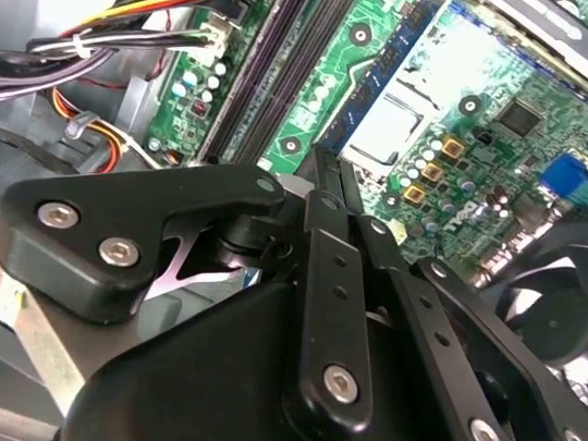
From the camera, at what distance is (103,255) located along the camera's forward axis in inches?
2.87

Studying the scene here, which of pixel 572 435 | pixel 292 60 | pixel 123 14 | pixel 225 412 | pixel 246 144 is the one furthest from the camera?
pixel 246 144

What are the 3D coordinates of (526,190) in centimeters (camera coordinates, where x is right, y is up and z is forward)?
(14.7, 1.9, 27.2)

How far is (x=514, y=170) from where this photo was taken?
0.871 ft

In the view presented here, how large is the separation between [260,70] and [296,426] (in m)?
0.20

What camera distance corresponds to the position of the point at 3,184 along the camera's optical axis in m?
0.19

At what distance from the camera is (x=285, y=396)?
0.07m

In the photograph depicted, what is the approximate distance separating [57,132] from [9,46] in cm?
6.9

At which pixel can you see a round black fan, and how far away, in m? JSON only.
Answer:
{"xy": [576, 307], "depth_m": 0.196}

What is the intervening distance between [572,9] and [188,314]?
0.31 metres

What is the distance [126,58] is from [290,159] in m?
0.12

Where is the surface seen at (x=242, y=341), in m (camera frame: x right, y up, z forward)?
(-0.009, -0.021, 0.074)

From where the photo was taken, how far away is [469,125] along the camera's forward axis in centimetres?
25.1

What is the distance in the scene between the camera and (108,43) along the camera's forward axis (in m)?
0.18

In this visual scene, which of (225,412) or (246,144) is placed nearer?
(225,412)

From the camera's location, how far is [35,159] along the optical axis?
0.675 ft

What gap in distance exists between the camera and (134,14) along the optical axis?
0.18 metres

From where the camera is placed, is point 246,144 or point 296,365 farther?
point 246,144
